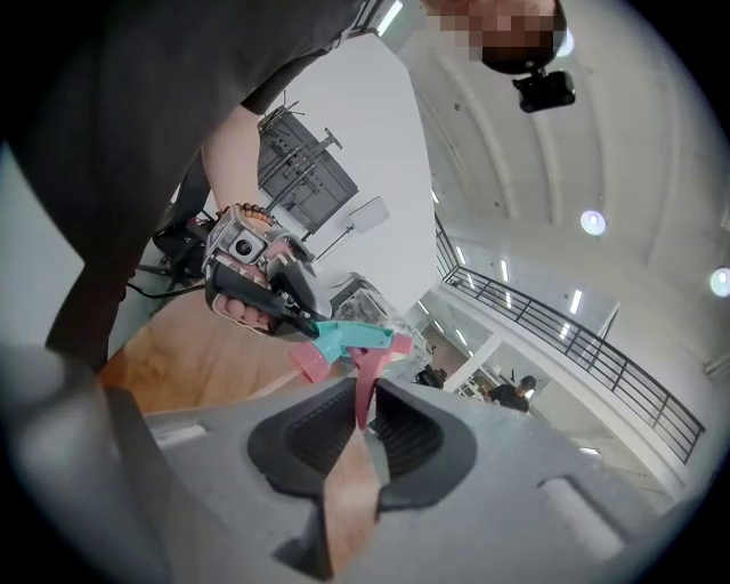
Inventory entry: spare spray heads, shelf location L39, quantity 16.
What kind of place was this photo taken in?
A large indoor workspace
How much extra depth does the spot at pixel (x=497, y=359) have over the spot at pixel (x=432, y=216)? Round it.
1.1 metres.
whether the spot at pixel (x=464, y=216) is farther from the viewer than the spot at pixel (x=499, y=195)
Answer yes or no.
Yes.
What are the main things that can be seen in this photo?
A person in dark clothes, hand-held gripper devices, a teal and pink spray nozzle, a wooden surface, a black railing and ceiling lights.
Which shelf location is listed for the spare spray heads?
L39
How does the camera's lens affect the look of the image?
It gives a wide, fisheye-style view with curved distortion and dark corners.
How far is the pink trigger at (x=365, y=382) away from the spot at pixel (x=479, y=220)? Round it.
6.1 metres.
